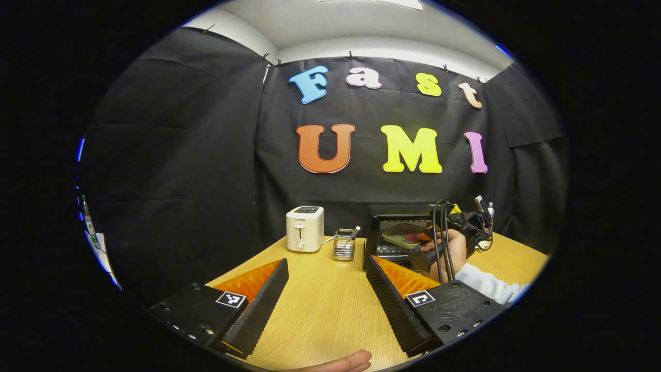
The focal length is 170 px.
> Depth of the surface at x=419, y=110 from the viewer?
approximately 76 centimetres
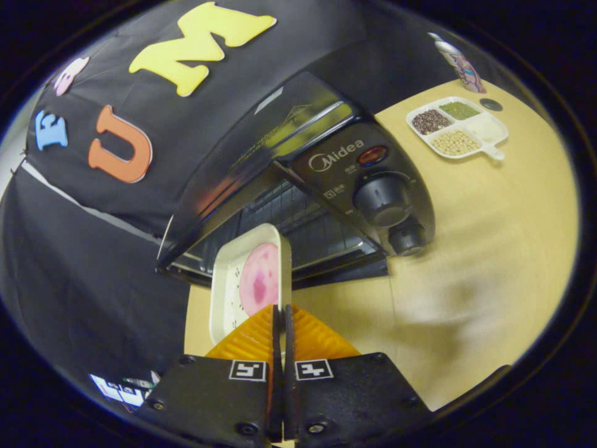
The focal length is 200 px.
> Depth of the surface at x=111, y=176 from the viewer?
approximately 46 centimetres
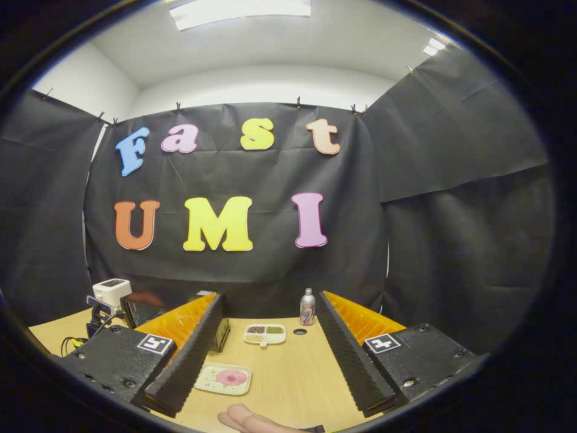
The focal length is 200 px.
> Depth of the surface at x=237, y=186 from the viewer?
approximately 92 centimetres
